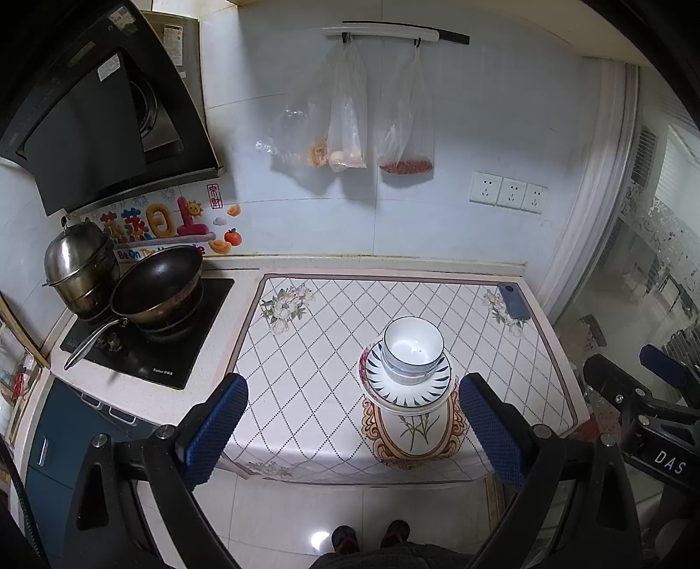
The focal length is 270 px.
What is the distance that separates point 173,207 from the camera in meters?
0.688

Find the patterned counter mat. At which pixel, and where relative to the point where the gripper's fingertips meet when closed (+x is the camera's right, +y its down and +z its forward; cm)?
(315, 333), offset (-9.0, 5.2, 51.7)

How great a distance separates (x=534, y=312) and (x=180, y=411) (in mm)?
998

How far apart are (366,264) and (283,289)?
0.262 metres

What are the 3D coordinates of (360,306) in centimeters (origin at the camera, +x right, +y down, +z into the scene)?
(2.1, 2.3, 71.9)

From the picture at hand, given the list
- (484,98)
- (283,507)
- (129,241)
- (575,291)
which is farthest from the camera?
(283,507)

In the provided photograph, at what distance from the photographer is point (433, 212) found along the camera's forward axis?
705 millimetres

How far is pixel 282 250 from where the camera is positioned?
0.811m

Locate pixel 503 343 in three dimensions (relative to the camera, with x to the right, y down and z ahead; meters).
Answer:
(0.394, 0.119, 0.617)

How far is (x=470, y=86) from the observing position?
0.448 meters

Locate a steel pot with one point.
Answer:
(81, 263)

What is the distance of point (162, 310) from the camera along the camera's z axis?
1.705ft

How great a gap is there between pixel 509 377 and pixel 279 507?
1072 mm

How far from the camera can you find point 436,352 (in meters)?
0.478

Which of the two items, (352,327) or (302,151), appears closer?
(302,151)

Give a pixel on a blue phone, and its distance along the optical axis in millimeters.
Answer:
(514, 301), 728 millimeters

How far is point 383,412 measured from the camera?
0.497 metres

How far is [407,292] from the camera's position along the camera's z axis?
2.497ft

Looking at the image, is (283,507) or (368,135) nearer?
(368,135)

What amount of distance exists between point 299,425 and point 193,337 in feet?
1.251

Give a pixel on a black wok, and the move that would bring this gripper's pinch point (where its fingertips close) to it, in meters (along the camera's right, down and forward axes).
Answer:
[158,285], offset (-0.603, -0.074, 0.544)
